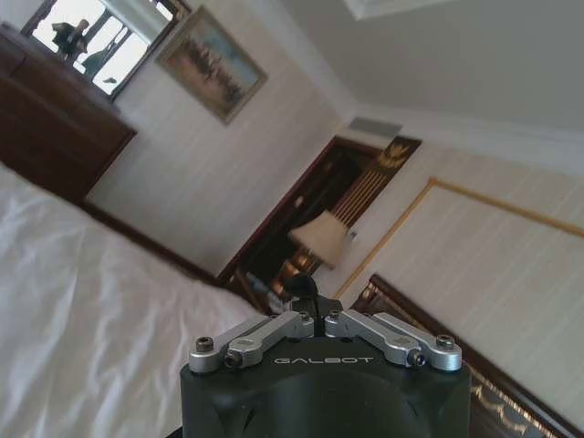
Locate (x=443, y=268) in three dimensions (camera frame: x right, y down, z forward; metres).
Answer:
(0.888, 0.267, 2.126)

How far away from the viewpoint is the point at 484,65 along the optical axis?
204.3cm

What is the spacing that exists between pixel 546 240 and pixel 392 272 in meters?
0.864

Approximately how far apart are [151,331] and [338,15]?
256.5cm

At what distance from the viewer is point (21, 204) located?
1.085m

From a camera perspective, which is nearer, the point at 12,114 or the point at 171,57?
the point at 12,114

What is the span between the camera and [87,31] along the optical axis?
2626mm

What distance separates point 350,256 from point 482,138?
1.232 metres

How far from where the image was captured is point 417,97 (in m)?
2.842

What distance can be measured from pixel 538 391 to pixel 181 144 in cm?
302.5

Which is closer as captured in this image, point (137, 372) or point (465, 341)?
point (137, 372)

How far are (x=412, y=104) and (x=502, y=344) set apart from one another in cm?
203.8

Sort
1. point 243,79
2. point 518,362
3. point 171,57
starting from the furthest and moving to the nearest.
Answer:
point 243,79
point 171,57
point 518,362

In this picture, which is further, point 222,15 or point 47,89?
point 222,15

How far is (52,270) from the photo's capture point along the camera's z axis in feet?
3.003

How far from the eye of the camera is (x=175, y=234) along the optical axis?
11.468 feet

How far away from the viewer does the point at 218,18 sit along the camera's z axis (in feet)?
9.759

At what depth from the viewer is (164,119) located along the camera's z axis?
3089 millimetres

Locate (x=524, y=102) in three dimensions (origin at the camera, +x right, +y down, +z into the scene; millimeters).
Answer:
(1341, -706, 2080)

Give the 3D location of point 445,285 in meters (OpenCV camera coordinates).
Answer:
(0.872, 0.354, 2.062)

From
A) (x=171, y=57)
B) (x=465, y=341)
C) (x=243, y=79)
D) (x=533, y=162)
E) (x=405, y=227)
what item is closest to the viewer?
(x=465, y=341)

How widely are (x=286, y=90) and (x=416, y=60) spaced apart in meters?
1.360

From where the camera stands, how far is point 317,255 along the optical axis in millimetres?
2548
